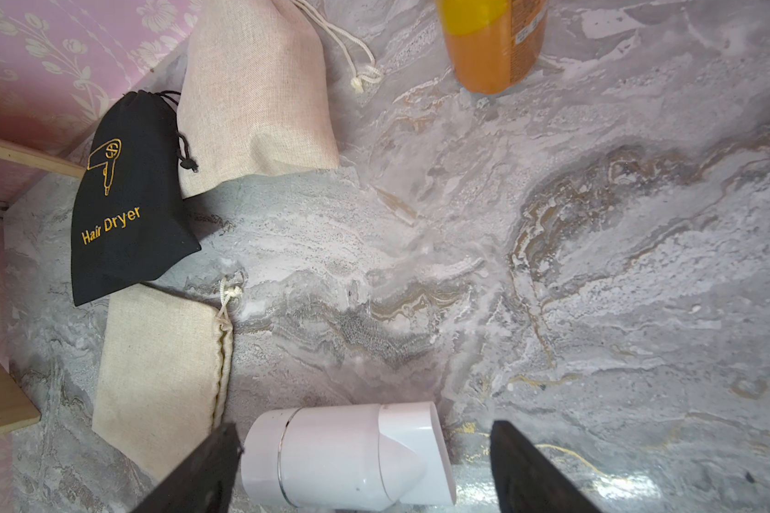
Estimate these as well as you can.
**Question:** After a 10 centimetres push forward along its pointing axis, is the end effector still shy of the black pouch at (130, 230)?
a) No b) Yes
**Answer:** b

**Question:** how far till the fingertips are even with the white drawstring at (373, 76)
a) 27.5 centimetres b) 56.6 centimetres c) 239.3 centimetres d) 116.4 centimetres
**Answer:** a

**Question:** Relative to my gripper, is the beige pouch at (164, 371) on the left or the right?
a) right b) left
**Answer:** b

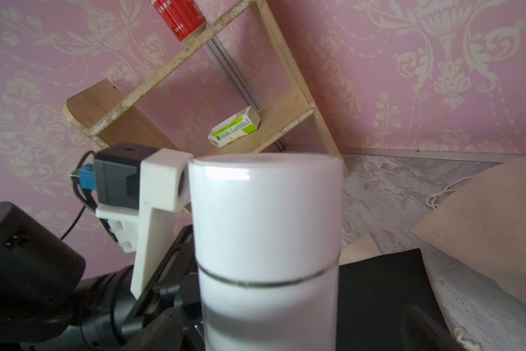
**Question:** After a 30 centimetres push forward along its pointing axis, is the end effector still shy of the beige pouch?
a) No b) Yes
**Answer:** a

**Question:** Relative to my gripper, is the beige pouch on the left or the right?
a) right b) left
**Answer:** a

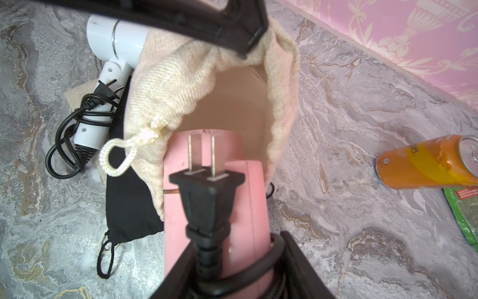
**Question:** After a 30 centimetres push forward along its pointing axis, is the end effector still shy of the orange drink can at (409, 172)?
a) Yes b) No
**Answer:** b

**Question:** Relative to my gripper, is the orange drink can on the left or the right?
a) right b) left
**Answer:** a

